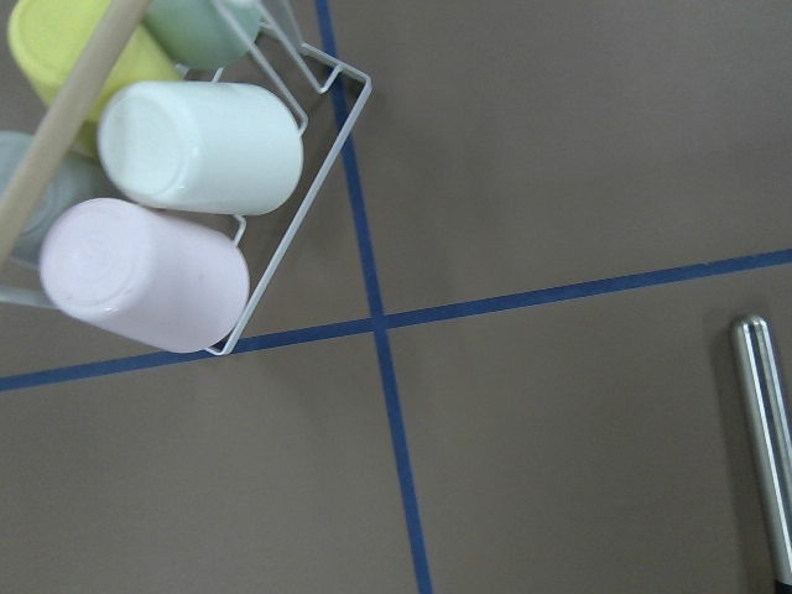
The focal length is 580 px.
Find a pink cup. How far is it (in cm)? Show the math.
Position in the image: (157, 279)
Edge pixels: (45, 242), (242, 307)
Size in pixels = sqrt((242 - 45)**2 + (307 - 242)**2) = 207 px
True size ~ 10.0 cm
Depth = focal length * true size / size in pixels = 580 * 10.0 / 207 = 28.0 cm
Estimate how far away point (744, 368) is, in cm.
39.4
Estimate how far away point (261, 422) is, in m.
0.408
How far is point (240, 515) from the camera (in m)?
0.404
